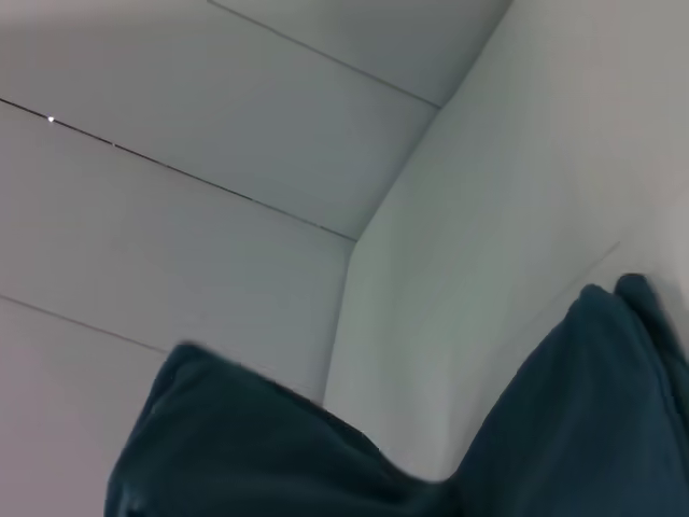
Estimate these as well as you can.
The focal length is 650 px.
The distance from the camera to pixel (x=129, y=388) is 1052 mm.
Pixel (x=446, y=275) and pixel (x=275, y=106) differ in depth, and the closer of them is pixel (x=446, y=275).
Given pixel (x=4, y=410) and pixel (x=312, y=362), the farther one from the lens is pixel (x=312, y=362).
Measured from the camera, the closer of pixel (x=616, y=141) and pixel (x=310, y=381) is pixel (x=616, y=141).
Pixel (x=312, y=362) lies at a distance from pixel (x=310, y=381) of about 40 mm.
